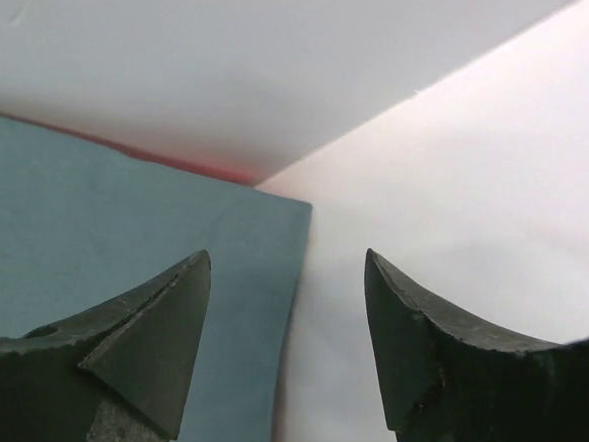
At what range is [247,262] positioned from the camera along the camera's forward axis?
10.95 inches

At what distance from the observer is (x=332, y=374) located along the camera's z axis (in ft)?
0.826

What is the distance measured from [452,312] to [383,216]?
0.464 ft

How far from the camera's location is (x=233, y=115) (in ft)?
0.755

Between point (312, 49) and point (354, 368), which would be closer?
point (312, 49)

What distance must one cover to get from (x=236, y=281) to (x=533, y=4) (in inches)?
8.81

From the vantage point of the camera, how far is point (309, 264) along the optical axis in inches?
11.03

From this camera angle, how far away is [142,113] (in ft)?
0.729

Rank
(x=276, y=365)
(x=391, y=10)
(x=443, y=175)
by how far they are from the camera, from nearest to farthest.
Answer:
(x=391, y=10)
(x=443, y=175)
(x=276, y=365)

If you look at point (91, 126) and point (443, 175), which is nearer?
point (443, 175)

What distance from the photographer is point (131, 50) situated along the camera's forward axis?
0.558ft

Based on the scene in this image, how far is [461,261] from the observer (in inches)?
7.35

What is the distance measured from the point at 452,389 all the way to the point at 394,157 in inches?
6.94

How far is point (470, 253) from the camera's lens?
7.22 inches

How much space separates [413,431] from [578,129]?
5.31 inches

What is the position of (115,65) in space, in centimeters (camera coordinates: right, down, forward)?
(-8.2, -7.1, 17.9)

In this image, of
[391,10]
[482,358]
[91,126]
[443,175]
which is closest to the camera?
[482,358]

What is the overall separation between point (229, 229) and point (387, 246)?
11.0 centimetres

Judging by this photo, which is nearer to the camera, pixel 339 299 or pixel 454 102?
pixel 454 102

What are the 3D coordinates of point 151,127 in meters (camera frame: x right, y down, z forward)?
(-0.086, -0.057, 0.239)

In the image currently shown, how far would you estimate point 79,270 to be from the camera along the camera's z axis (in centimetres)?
22.7

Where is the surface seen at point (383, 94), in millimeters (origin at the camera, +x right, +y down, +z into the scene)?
(49, -69, 214)

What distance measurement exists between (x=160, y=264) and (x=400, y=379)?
192mm
